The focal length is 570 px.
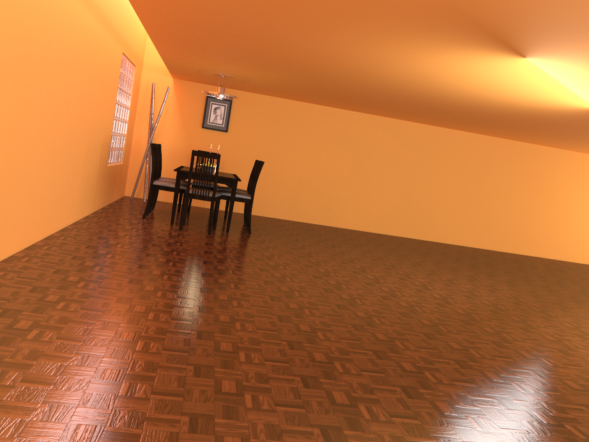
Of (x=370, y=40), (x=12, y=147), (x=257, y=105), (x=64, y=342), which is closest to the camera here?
(x=64, y=342)

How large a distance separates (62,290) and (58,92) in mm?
1678

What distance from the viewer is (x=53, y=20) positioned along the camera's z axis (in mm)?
3571

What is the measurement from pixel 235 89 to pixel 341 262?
3.69m

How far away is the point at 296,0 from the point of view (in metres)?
3.08

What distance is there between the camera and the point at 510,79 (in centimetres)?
423

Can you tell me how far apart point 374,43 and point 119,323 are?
8.07 ft

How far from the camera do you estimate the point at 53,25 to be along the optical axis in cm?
360

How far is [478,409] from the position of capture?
2.24m

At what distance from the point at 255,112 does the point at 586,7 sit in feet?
19.3

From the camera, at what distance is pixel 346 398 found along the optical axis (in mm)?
2137

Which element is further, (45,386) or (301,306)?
(301,306)

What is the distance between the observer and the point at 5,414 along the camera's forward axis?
1622 mm

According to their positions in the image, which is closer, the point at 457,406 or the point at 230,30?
the point at 457,406

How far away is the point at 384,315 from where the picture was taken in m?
3.50

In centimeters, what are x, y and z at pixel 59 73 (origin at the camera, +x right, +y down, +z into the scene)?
(-161, -101, 387)

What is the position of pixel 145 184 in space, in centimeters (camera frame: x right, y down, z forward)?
(-199, -49, 759)

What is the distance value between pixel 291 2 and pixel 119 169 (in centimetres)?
453

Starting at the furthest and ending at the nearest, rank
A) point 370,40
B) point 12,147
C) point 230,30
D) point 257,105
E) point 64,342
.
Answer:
point 257,105 > point 230,30 > point 370,40 > point 12,147 > point 64,342

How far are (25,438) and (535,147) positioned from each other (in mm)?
8582

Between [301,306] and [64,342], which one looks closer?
[64,342]

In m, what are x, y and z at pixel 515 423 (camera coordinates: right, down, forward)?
(0.84, 0.77, 2.16)

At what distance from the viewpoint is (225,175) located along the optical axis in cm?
634
